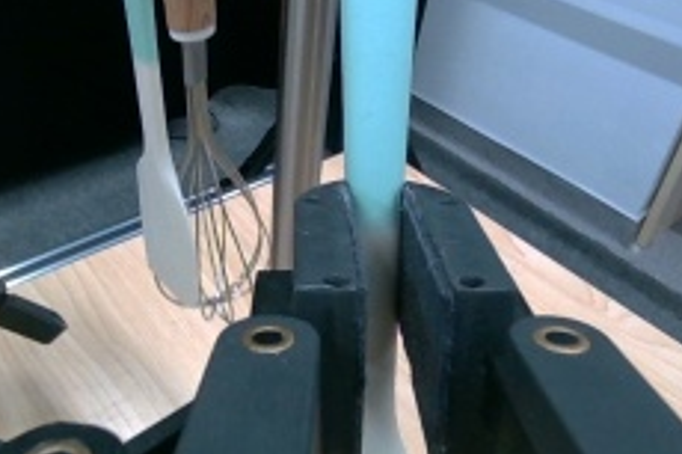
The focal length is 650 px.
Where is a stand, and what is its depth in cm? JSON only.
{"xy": [309, 19], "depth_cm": 20.9}
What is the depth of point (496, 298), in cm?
7.6
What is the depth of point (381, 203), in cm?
10.0
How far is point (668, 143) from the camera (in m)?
1.383
